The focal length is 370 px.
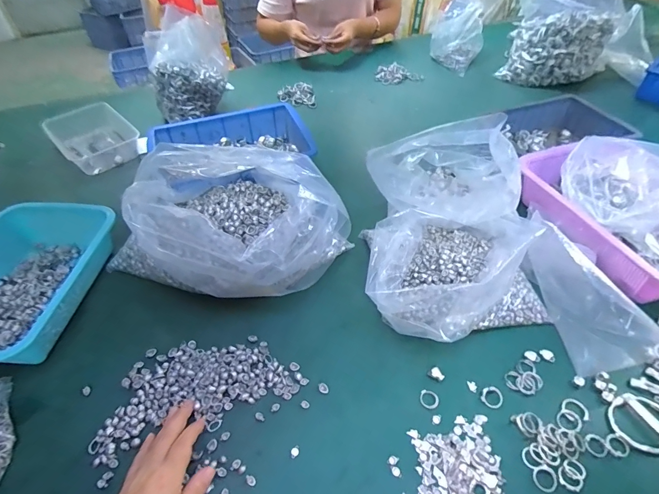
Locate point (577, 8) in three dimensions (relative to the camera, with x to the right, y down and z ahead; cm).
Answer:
(59.2, -57.2, 91.4)

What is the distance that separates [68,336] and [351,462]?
43.1cm

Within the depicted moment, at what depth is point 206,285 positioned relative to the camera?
50.0 centimetres

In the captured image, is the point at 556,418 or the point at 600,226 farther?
the point at 600,226

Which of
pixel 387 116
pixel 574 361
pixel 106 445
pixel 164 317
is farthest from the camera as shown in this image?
pixel 387 116

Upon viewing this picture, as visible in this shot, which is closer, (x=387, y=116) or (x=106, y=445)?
(x=106, y=445)

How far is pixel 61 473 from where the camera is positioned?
39.3 centimetres

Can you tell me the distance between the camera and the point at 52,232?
631mm

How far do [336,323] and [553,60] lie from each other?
0.886 metres

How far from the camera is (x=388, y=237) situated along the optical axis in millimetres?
535

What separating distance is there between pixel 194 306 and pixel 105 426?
177 mm

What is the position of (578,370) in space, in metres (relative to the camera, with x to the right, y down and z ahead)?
(0.300, 0.150, 0.462)

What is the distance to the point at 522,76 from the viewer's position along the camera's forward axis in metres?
0.982

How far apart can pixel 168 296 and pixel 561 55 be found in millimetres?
1038

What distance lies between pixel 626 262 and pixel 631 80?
75.0 centimetres

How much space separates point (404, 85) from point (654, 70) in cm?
55.7

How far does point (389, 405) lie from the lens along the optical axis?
0.436 metres

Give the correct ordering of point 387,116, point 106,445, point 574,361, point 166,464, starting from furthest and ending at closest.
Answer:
point 387,116 > point 574,361 > point 106,445 > point 166,464

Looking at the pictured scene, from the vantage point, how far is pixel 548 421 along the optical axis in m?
0.422

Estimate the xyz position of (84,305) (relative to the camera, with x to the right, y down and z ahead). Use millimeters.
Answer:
(-378, 90, 551)

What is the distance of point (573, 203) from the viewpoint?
0.570 meters

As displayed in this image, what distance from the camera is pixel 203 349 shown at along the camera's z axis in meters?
0.488

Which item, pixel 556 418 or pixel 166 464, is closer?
pixel 166 464
